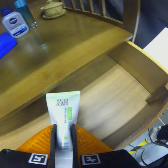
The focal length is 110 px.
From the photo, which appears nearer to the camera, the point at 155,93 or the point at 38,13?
the point at 155,93

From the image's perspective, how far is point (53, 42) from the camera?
0.23 metres

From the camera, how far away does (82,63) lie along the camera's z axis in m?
0.19

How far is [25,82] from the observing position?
17.9 centimetres

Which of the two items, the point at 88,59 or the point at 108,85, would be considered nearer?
the point at 88,59

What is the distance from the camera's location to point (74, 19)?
0.29 meters

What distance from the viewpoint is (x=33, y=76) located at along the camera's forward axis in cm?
18.4

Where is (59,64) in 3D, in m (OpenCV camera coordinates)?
(-0.044, -0.041, 0.193)

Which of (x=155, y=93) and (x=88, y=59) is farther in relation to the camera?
(x=155, y=93)

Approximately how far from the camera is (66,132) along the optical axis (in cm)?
12.5

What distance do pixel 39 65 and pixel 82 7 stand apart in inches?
11.04

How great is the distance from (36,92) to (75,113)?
0.07 m

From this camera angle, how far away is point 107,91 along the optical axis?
279 millimetres

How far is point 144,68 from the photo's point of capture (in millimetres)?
235

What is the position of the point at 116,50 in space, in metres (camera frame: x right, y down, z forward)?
(0.095, -0.106, 0.286)

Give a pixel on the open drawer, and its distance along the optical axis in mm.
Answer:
(117, 92), 275 mm

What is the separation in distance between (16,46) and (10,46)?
0.058ft

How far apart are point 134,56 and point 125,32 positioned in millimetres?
73
